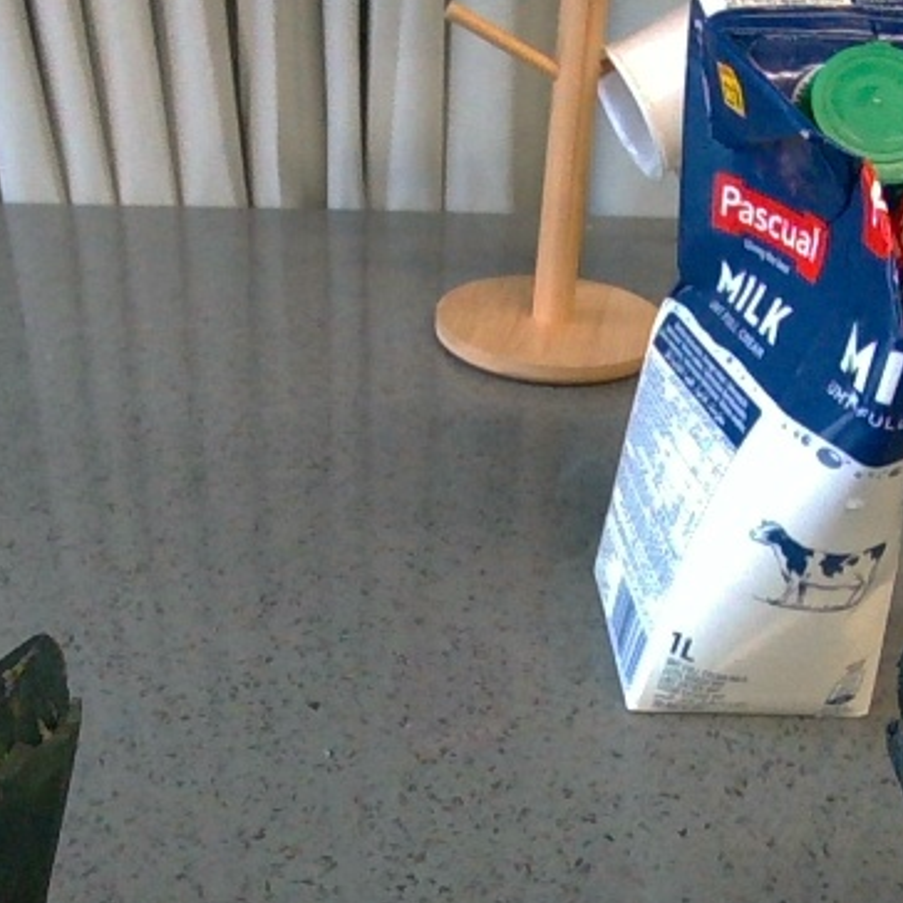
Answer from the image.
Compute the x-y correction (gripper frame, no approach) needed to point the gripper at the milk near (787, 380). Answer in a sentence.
Aligning the claw with the milk near (787, 380) in the gripper's own frame takes 9.2 cm to the right and 3.9 cm down.
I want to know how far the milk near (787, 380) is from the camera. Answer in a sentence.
By my estimate, the milk near (787, 380) is 24.3 cm from the camera.
